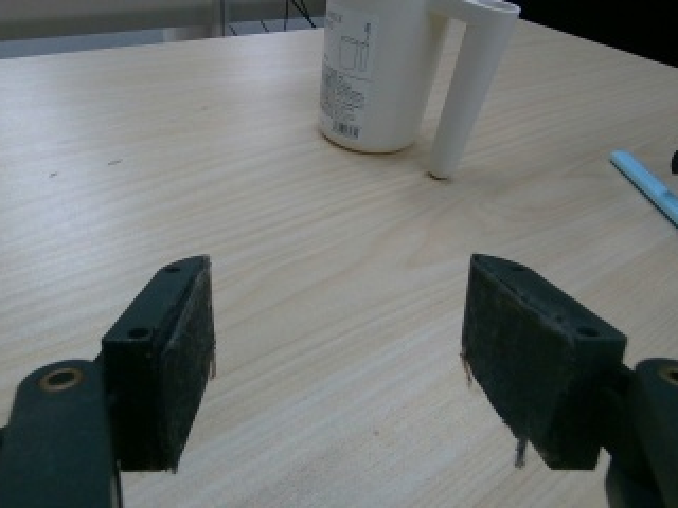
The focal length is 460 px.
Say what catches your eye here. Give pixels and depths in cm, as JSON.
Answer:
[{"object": "mug", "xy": [384, 75], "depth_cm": 25.9}]

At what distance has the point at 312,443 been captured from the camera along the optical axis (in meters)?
0.15

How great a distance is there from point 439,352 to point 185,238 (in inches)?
4.96

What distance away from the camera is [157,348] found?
0.07 metres

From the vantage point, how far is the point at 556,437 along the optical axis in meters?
0.08

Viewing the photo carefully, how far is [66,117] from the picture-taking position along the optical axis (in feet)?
0.96

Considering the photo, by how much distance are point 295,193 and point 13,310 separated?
146mm

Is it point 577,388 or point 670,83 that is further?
point 670,83

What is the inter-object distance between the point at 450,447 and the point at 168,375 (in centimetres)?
11.3

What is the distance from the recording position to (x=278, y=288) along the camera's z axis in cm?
19.8

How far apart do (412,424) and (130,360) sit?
0.378 feet

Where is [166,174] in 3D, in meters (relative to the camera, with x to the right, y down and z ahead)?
(-0.099, -0.045, 0.256)

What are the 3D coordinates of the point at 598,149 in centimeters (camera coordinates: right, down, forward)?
(18.9, -7.7, 35.0)

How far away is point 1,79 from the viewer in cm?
32.6

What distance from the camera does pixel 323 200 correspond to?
25.5 cm

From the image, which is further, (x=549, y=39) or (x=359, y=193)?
(x=549, y=39)

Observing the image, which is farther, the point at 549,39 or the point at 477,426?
the point at 549,39

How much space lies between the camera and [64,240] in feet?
0.67
